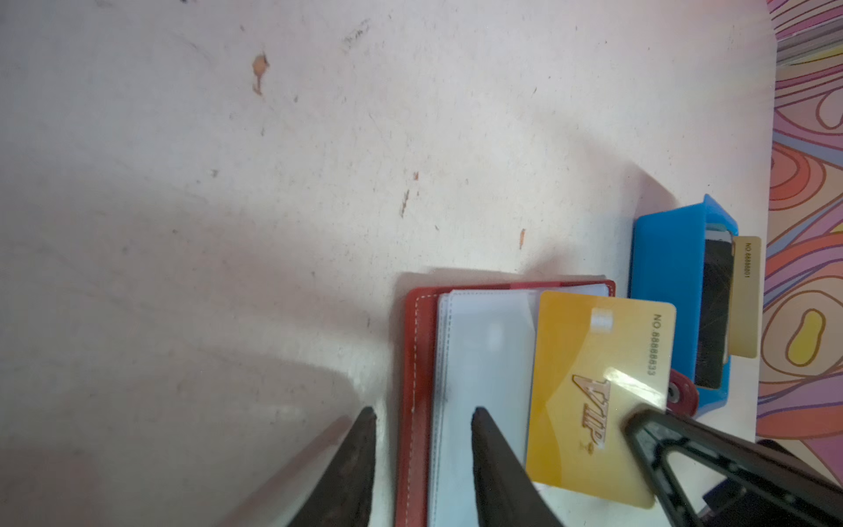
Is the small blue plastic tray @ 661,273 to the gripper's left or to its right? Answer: right
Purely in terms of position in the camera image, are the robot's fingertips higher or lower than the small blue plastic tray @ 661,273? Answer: lower
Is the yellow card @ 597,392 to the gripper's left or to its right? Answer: right
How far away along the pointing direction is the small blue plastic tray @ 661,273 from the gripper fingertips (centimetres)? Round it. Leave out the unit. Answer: 11
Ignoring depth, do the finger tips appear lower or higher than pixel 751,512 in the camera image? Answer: higher
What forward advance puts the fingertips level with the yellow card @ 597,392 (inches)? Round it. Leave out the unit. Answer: 1
